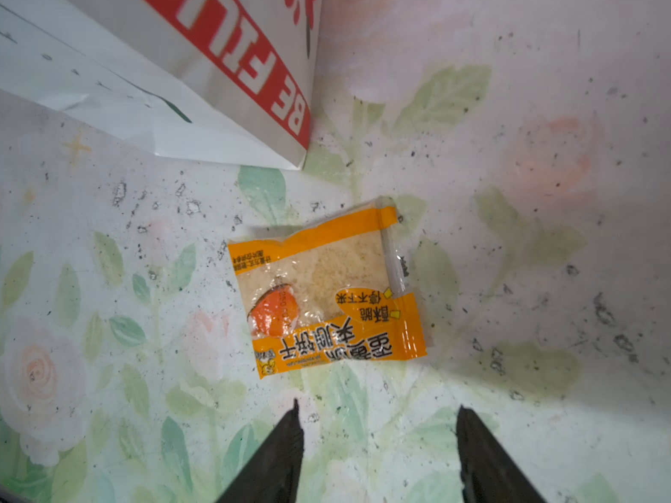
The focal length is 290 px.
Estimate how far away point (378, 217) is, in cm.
15.3
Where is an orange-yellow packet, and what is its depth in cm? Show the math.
Location: (331, 306)
Edge pixels: (246, 314), (404, 276)
Apparent size = sqrt((404 - 246)**2 + (314 - 276)**2) = 163 px
Physical size ~ 9.0 cm
Depth = focal length * physical size / apparent size = 290 * 9.0 / 163 = 16.0 cm
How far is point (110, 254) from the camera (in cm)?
21.5
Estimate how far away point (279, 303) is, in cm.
15.6
